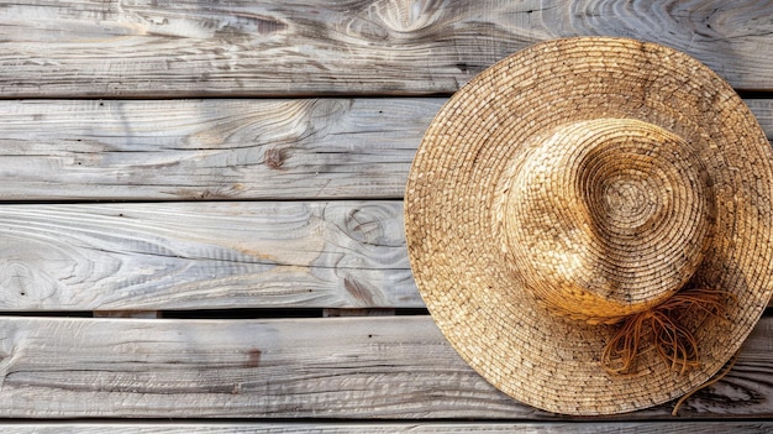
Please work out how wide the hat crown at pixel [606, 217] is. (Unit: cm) 18.5 cm, roughly.
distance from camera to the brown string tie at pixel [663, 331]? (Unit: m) Looks like 0.966 m.
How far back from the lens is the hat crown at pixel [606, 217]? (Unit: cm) Depth: 89.0 cm.
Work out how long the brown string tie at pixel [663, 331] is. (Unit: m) It's 0.137 m long.
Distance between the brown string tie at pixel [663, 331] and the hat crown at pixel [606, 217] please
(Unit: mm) Straight line: 149 mm.
